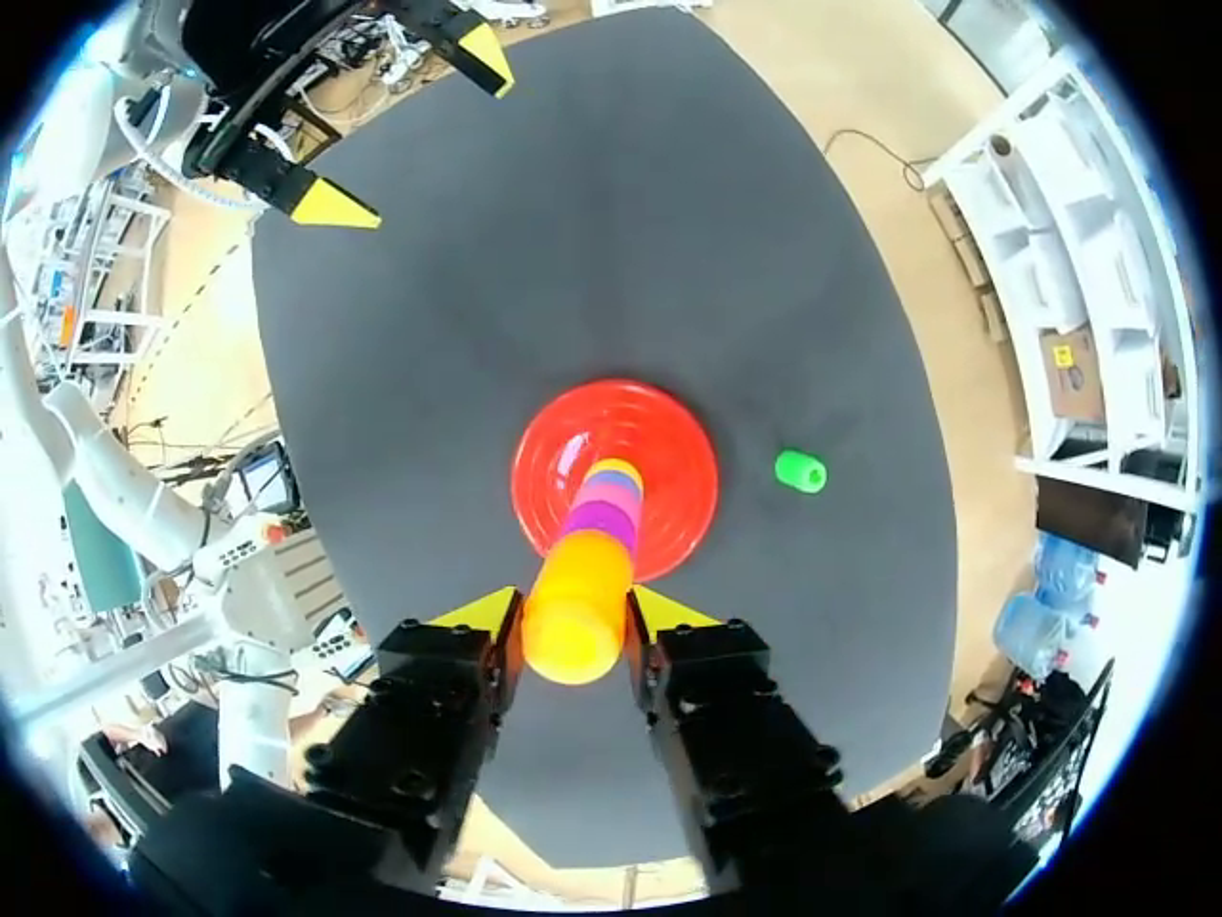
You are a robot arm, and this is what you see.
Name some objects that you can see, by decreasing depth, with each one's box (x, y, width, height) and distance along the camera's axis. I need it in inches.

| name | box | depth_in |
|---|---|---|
| red plate | [512, 380, 206, 203] | 12.2 |
| green cylinder | [775, 449, 52, 46] | 11.1 |

